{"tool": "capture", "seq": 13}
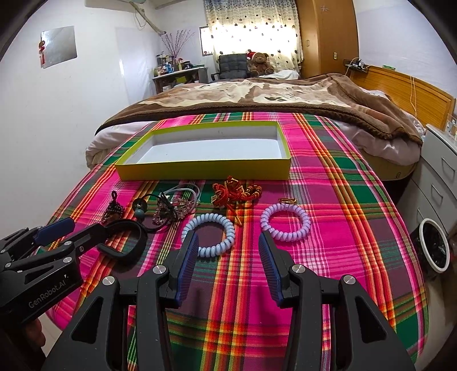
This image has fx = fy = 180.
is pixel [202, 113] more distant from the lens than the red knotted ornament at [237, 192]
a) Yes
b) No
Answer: a)
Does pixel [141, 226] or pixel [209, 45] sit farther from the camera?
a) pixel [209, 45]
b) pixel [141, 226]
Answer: a)
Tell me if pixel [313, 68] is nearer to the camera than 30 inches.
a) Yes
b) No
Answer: b)
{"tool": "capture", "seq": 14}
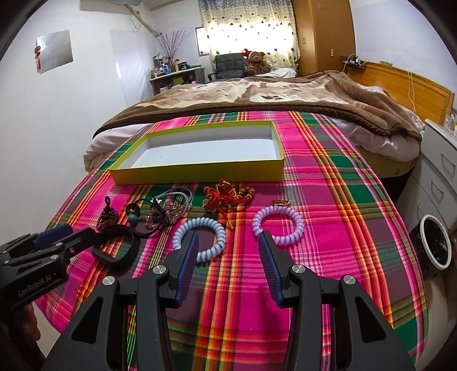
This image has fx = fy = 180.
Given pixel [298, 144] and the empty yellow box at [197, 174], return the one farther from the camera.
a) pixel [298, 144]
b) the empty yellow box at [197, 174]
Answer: a)
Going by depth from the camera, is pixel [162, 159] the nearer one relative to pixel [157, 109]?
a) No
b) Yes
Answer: b)
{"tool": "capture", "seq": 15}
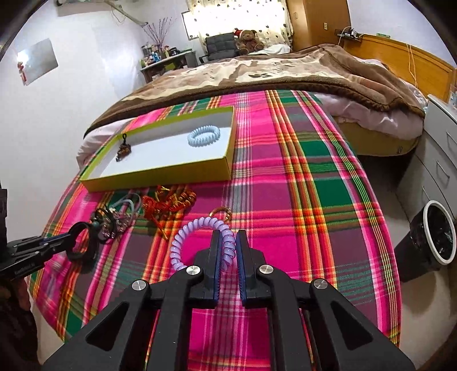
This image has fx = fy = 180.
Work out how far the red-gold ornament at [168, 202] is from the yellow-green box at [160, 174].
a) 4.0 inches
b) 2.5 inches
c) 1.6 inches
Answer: c)
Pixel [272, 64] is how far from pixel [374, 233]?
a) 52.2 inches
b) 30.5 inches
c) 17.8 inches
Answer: a)
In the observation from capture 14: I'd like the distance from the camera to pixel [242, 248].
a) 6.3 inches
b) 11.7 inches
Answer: a)
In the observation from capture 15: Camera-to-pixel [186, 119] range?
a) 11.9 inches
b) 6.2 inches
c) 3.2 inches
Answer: a)
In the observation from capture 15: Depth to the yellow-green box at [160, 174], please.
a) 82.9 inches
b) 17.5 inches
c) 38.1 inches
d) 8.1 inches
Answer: d)
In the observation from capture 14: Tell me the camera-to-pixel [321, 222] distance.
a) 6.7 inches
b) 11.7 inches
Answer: a)
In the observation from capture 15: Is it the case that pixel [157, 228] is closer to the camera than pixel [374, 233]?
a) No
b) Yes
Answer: a)
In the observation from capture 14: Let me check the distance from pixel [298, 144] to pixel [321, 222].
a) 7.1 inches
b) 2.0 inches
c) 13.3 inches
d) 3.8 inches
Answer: a)
